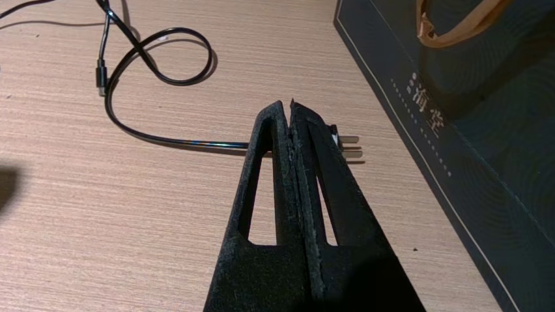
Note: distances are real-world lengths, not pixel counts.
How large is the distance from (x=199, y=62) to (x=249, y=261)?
0.986 ft

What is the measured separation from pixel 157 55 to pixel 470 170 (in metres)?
0.262

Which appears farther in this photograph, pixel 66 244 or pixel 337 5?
pixel 337 5

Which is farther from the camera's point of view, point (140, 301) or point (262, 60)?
point (262, 60)

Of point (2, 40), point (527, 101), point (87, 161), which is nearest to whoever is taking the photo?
point (527, 101)

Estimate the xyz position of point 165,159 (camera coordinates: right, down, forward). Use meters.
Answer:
(-0.078, 0.002, 0.287)

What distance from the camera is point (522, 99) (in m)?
0.200

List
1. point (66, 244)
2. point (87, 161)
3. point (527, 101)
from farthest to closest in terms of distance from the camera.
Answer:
point (87, 161) > point (66, 244) > point (527, 101)

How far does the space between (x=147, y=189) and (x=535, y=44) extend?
0.743 feet

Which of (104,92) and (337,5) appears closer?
(104,92)

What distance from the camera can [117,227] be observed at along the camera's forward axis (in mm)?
250

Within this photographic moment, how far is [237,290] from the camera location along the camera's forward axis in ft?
0.248

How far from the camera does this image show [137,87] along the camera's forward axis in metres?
0.330

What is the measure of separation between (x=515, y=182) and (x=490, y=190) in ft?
0.067

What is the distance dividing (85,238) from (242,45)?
0.215 m

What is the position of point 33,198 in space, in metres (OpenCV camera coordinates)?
(-0.155, 0.027, 0.258)

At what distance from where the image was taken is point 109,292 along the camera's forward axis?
0.226m

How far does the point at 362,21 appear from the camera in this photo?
1.130ft

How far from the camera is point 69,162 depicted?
278mm

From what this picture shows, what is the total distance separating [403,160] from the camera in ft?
1.010

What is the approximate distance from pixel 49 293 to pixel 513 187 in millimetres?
248

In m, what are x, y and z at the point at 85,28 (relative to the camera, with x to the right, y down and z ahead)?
(-0.181, -0.120, 0.377)

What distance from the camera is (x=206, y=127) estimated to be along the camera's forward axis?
0.309 m
